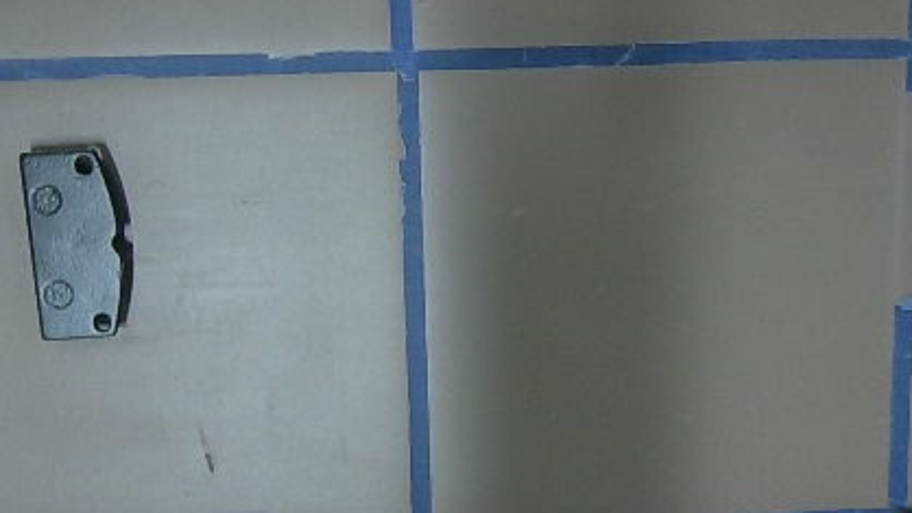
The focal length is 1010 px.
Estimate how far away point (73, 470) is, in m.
0.50
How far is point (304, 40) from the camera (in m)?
0.47
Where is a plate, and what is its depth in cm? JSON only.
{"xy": [79, 243], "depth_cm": 46.9}
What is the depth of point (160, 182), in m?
0.48
